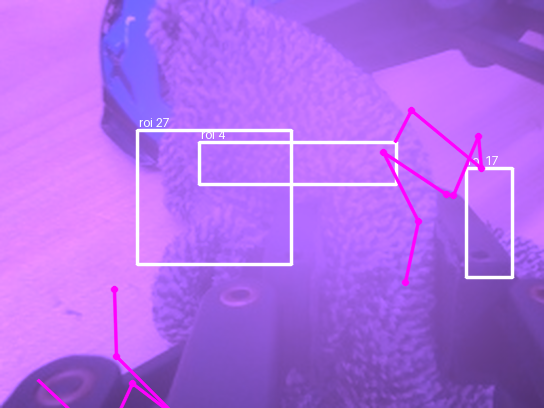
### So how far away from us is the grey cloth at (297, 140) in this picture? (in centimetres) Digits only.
7.9

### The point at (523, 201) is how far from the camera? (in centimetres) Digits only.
13.6

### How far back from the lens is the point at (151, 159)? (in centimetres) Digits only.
12.0

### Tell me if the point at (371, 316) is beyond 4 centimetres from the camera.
Yes.

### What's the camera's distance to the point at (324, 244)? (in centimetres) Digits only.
7.4

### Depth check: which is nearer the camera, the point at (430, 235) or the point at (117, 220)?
point at (430, 235)

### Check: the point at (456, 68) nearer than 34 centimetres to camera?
Yes.

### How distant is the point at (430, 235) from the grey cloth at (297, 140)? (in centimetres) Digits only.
2.8

